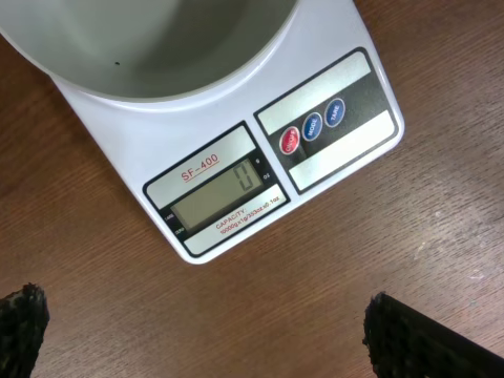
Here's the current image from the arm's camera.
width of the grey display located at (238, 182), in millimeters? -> 18 millimeters.
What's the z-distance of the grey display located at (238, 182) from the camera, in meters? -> 0.195 meters.
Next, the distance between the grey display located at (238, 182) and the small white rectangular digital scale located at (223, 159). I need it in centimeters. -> 1.6 centimeters.
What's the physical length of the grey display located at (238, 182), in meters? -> 0.052 meters.
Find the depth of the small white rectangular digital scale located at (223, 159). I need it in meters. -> 0.191 meters.
